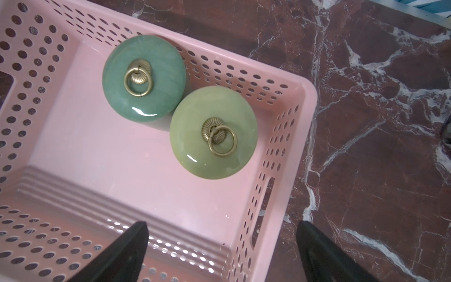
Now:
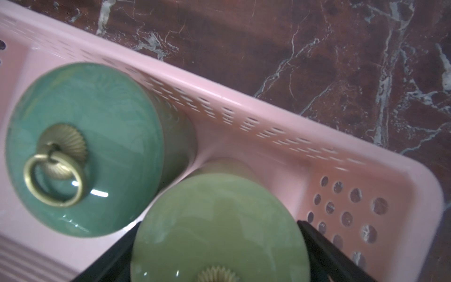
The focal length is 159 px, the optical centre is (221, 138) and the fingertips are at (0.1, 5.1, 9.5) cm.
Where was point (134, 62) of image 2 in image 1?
[169, 35]
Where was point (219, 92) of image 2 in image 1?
[213, 49]
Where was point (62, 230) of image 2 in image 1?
[128, 116]
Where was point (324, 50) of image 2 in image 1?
[278, 43]
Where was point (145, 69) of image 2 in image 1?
[175, 39]
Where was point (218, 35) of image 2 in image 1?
[210, 34]
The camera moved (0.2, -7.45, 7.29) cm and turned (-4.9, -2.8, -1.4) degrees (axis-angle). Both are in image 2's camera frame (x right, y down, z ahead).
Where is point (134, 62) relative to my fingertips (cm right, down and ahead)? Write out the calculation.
Match in image 1: (169, 35)
Lens distortion: small, but non-square pixels can throw off triangulation
Estimated depth ≈ 7.7 cm
Right of the camera ≈ -4.2 cm
Down from the camera ≈ -3.5 cm
Offset = (right, down, depth) - fingertips = (-4.2, -3.5, 7.7) - (0.1, 5.1, 9.5) = (-4.3, -8.6, -1.8) cm
Is that point where the fingertips would close? no
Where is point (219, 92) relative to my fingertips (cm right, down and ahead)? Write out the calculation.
Match in image 1: (213, 49)
Lens distortion: small, but non-square pixels can throw off triangulation
Estimated depth ≈ 7.6 cm
Right of the camera = (x - centre x) × depth / focal length = (219 - 221) × 7.6 / 159 = -0.1 cm
Down from the camera = (y - centre y) × depth / focal length = (92 - 138) × 7.6 / 159 = -2.2 cm
Offset = (right, down, depth) - fingertips = (-0.1, -2.2, 7.6) - (0.1, 5.1, 9.5) = (-0.2, -7.3, -1.9) cm
Is that point where the fingertips would close? no
